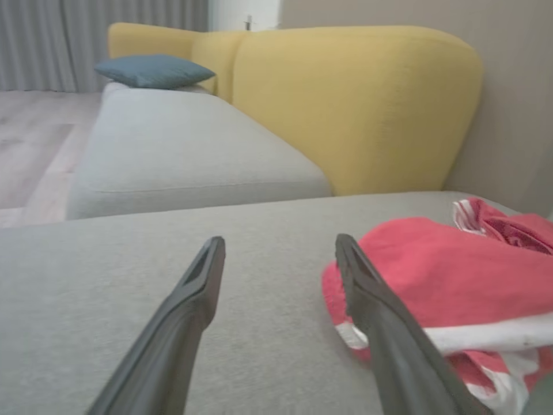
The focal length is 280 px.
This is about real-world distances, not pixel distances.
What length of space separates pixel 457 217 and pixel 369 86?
0.35 metres

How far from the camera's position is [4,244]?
0.29 meters

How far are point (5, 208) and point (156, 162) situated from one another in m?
0.81

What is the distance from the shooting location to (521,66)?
618 mm

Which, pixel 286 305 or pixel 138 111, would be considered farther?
pixel 138 111

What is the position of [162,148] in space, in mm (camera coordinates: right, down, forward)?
(-245, -126, 614)

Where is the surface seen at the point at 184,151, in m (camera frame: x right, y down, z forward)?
(-0.200, -0.122, 0.621)

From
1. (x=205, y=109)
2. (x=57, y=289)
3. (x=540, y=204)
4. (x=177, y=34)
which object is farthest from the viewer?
(x=177, y=34)

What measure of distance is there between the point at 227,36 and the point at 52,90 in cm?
237.1

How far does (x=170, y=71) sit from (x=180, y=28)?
209.0 centimetres

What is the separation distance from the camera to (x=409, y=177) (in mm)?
688

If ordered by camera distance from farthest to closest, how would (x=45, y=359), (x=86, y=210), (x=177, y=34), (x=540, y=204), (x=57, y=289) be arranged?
(x=177, y=34), (x=540, y=204), (x=86, y=210), (x=57, y=289), (x=45, y=359)

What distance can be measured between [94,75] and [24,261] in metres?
3.45

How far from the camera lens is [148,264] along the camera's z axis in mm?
271

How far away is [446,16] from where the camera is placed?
768 mm

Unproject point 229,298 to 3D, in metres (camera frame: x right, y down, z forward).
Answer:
(-0.040, 0.079, 0.241)

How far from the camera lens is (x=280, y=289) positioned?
0.26 m

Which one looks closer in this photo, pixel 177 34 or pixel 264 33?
pixel 264 33

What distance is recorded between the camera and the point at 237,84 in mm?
1435

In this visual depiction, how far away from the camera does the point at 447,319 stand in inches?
7.55

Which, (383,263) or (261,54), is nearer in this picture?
(383,263)

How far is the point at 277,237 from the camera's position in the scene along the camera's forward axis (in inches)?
13.31

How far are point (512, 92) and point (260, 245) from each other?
71.7 centimetres
